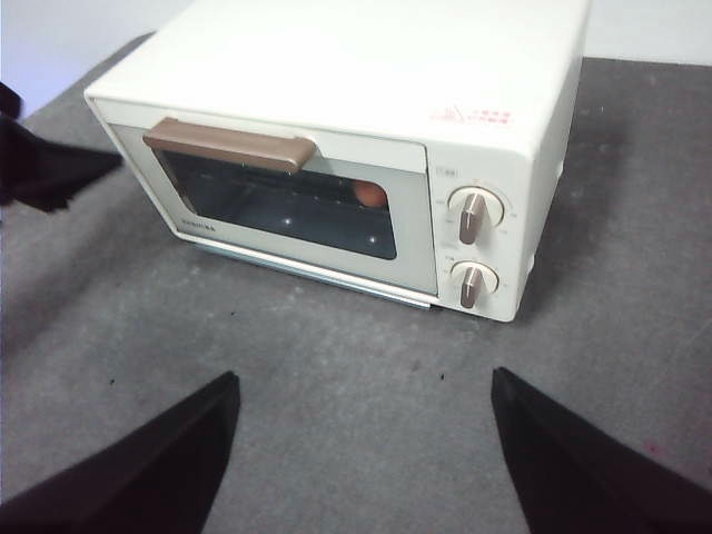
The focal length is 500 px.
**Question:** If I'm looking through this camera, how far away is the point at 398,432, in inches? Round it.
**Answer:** 16

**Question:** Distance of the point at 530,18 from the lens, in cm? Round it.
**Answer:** 37

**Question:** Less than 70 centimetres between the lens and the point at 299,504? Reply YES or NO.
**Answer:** YES.

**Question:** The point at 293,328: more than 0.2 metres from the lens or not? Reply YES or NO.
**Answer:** YES.

